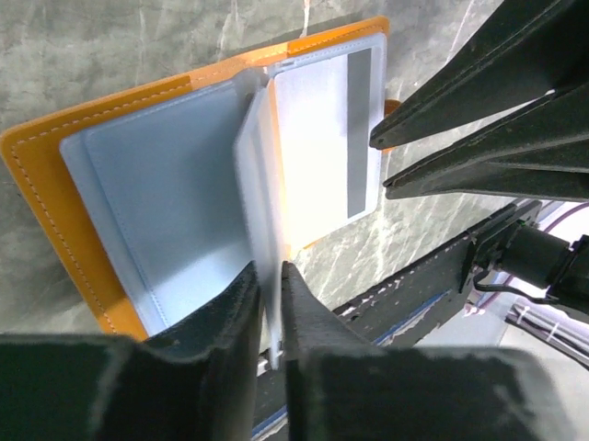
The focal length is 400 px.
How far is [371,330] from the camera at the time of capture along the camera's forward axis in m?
0.33

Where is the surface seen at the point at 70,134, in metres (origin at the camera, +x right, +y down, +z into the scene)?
(-0.064, -0.025, 0.111)

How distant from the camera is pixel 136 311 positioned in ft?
0.50

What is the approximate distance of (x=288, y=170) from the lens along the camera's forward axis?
174mm

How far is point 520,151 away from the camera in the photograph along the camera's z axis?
0.398 feet

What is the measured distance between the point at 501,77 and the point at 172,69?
0.361 ft

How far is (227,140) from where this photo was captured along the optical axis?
14.8 centimetres

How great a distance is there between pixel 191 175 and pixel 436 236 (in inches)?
10.30

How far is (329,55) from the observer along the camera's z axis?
164mm

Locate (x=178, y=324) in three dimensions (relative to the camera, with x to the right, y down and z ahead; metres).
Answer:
(-0.026, 0.023, 0.086)

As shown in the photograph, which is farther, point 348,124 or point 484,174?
point 348,124

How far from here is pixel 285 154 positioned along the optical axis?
0.558 ft

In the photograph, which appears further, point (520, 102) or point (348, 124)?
point (348, 124)

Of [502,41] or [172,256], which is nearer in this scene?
[502,41]

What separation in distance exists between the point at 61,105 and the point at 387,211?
8.07 inches

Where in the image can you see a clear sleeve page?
[259, 175]

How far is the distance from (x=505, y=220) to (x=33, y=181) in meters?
0.47

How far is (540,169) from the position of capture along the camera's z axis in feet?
0.45
